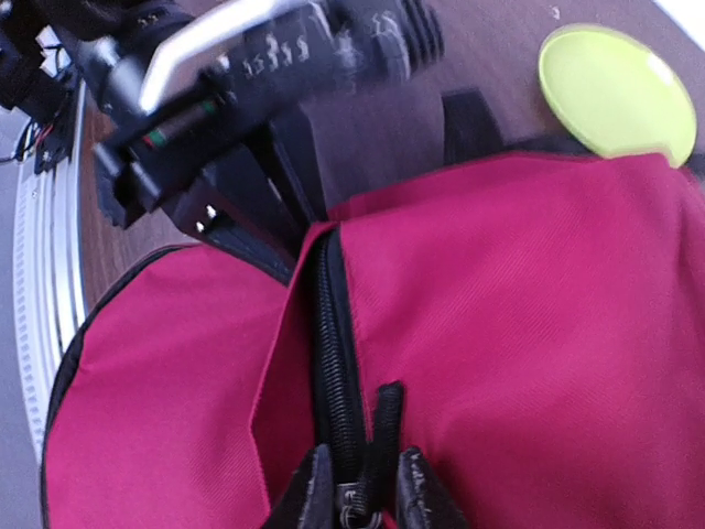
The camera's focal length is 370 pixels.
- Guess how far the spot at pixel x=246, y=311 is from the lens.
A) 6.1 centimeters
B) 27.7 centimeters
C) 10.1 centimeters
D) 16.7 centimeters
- D
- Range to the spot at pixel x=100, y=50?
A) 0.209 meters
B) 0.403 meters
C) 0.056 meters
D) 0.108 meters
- D
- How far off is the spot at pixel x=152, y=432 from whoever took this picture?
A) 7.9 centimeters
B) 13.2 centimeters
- B
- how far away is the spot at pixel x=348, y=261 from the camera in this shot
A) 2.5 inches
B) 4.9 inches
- B
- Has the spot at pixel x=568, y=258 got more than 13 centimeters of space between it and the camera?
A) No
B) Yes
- A
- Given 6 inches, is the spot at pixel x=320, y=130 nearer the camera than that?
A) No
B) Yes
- A
